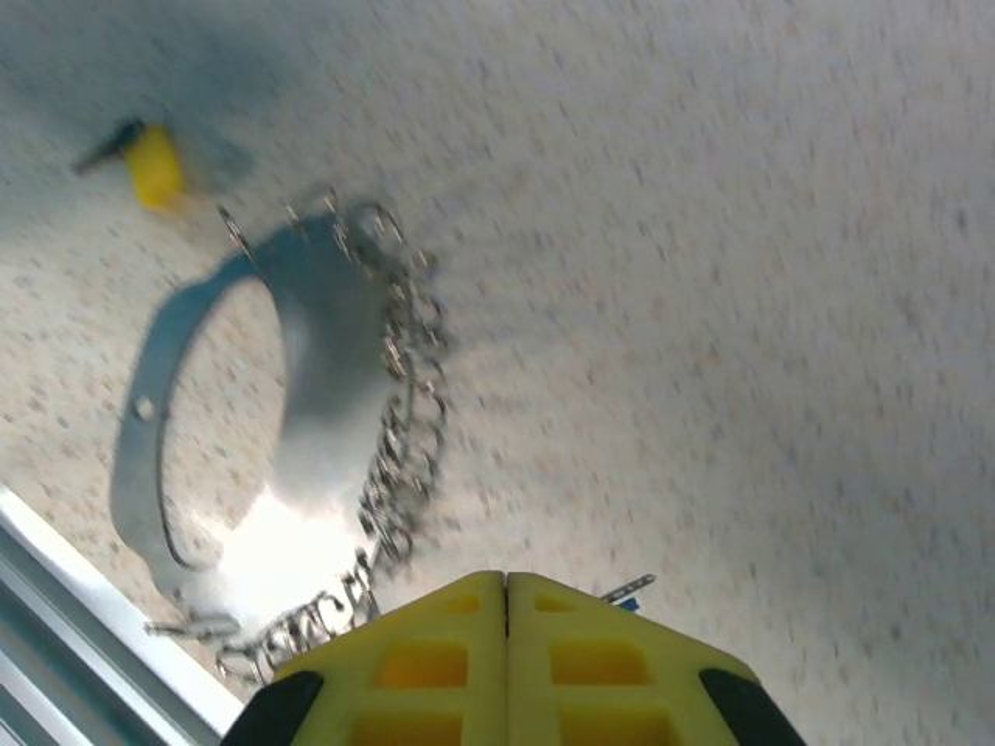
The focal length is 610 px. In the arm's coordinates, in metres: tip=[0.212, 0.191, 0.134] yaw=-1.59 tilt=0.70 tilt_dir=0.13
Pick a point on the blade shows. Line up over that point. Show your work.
Blade shows: at (630, 589)
Going straight down, the gripper lands at: (553, 558)
Offset right in the image ≈ 0.026 m
Offset up in the image ≈ -0.010 m
Image right, in the arm's axes = (cos(yaw), sin(yaw)) = (cos(-1.59), sin(-1.59)) = (-0.019, -1.000)
Image up, in the arm's axes = (-sin(yaw), cos(yaw)) = (1.000, -0.019)
Move = offset right · image right + offset up · image up = 0.026 · (-0.019, -1.000) + (-0.010) · (1.000, -0.019) = (-0.010, -0.026) m
Target = tip + move = (0.212, 0.191) + (-0.010, -0.026) = (0.202, 0.165) m
Distance to move = √((-0.010)² + (-0.026)²) = 0.028 m
Lined up already (within 0.02 m)? 0.028 ≥ 0.02, so no
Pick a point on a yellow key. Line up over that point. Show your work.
Yellow key: at (151, 163)
Going straight down, the gripper lands at: (553, 558)
Offset right in the image ≈ -0.164 m
Offset up in the image ≈ 0.162 m
Image right, in the arm's axes = (cos(yaw), sin(yaw)) = (cos(-1.59), sin(-1.59)) = (-0.019, -1.000)
Image up, in the arm's axes = (-sin(yaw), cos(yaw)) = (1.000, -0.019)
Move = offset right · image right + offset up · image up = -0.164 · (-0.019, -1.000) + 0.162 · (1.000, -0.019) = (0.165, 0.161) m
Target = tip + move = (0.212, 0.191) + (0.165, 0.161) = (0.377, 0.352) m
Distance to move = √(0.165² + 0.161²) = 0.231 m
Lined up already (within 0.02 m)? 0.231 ≥ 0.02, so no
